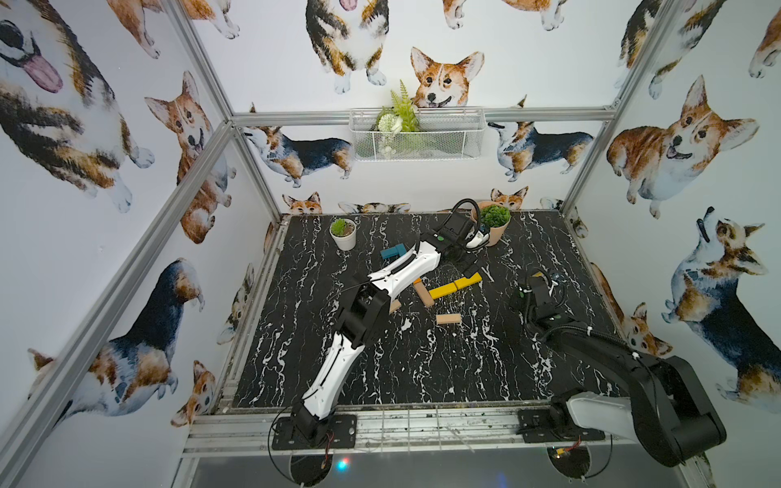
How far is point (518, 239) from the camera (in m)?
1.157
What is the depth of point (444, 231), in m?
0.769
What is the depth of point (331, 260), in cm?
110.4
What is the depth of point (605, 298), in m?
1.049
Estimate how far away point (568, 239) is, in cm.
115.7
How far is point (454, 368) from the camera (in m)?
0.854
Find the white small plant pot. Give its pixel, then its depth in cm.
(343, 232), 106.7 cm
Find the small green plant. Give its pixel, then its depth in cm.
(338, 225), 105.3 cm
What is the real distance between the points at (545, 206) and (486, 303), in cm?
55.9
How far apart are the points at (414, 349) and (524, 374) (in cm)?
31.2
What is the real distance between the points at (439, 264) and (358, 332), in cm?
24.0
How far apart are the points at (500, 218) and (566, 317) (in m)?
0.465
